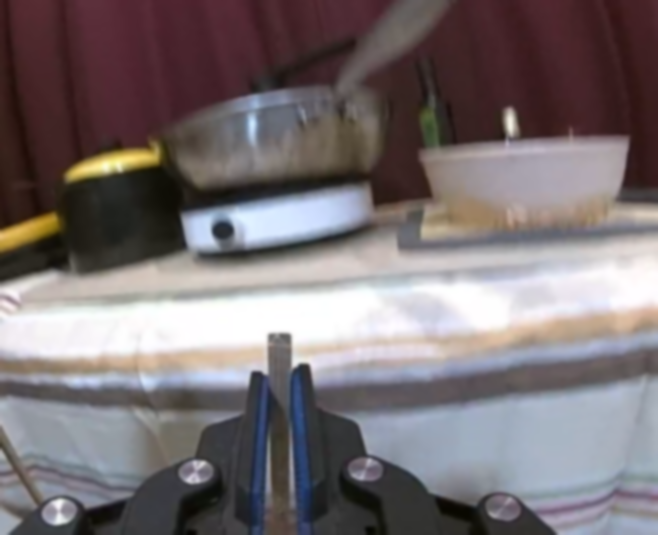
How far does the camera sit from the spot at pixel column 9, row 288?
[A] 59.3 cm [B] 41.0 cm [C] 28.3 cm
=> A
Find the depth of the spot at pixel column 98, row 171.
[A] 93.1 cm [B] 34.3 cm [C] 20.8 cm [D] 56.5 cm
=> D
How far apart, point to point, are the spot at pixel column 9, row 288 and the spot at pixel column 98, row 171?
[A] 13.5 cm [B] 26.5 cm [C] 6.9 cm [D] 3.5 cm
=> B
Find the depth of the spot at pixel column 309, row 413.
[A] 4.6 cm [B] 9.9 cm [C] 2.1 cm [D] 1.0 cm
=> B
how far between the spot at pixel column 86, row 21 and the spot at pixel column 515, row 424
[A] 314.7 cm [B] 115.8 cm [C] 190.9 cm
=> B
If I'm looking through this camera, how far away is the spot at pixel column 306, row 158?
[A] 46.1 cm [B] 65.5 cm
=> A
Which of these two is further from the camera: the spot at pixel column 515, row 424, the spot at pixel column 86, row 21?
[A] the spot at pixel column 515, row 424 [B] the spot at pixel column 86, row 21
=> B
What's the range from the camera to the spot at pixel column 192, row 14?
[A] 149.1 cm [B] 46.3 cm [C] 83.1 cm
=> C
